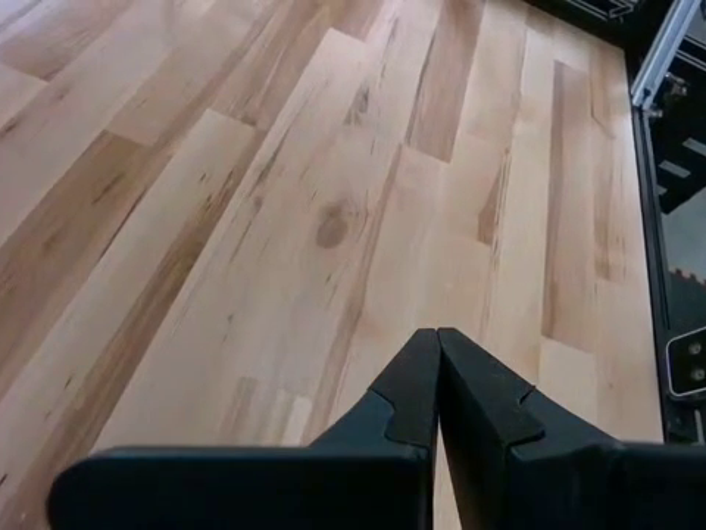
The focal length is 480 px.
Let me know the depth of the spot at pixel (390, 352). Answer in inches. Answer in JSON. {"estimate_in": 11.0}
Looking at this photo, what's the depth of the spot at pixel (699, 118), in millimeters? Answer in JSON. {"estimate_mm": 575}
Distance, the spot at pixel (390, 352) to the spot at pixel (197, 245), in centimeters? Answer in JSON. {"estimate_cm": 12.7}
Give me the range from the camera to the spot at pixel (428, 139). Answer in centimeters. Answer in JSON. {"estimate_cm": 37.8}
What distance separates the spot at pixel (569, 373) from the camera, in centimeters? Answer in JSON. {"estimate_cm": 30.0}
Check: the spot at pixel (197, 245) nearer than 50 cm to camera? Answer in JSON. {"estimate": true}
